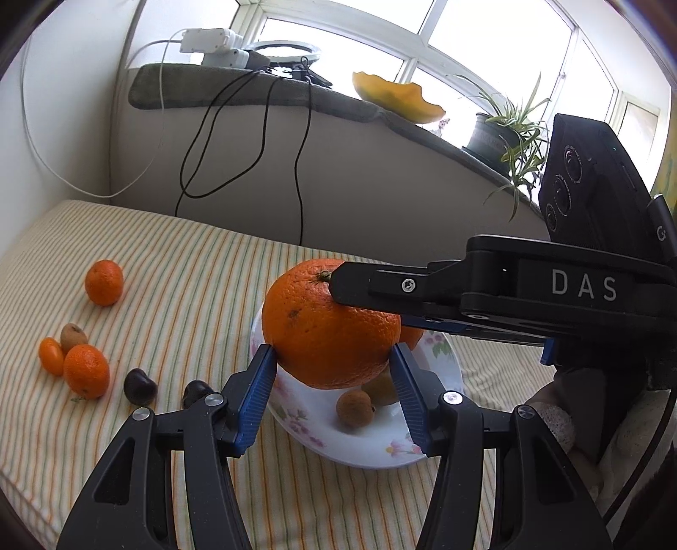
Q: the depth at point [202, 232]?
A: 26.7 cm
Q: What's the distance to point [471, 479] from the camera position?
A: 4.1 cm
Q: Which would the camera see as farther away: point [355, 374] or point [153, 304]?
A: Point [153, 304]
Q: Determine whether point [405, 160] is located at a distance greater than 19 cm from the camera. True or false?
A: True
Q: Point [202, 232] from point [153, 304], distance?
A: 11.5 cm
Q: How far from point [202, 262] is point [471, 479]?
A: 26.3 cm
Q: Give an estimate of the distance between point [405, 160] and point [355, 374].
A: 39.1 cm
